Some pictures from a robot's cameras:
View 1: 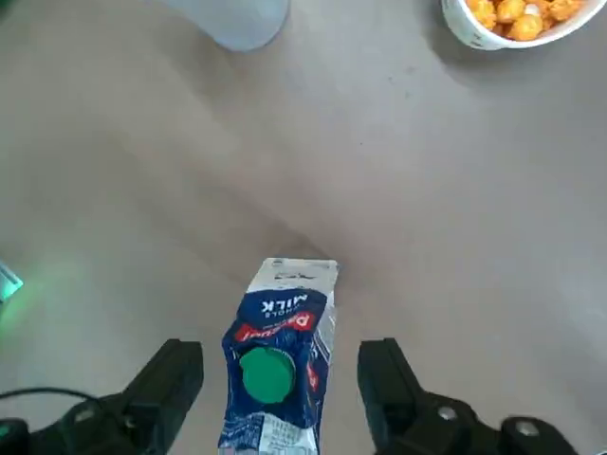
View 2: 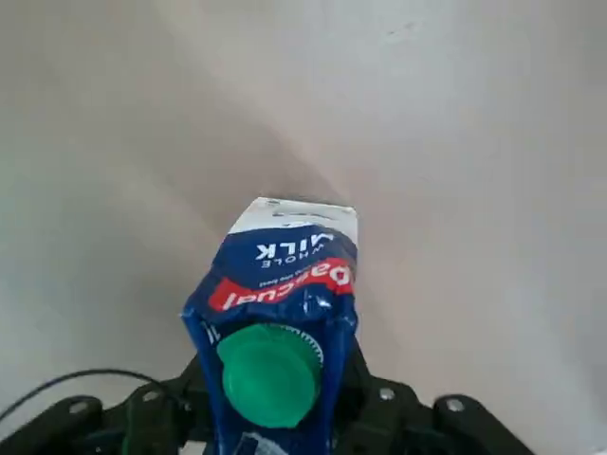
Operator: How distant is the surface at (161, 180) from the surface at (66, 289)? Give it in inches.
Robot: 5.9
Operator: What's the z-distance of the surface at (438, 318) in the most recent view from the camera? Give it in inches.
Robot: 13.3
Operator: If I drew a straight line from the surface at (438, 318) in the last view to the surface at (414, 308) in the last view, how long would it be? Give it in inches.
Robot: 1.0
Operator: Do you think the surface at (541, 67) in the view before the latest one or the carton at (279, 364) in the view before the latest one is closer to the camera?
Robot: carton at (279, 364) in the view before the latest one
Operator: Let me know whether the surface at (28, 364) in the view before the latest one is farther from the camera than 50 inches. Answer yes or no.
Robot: No
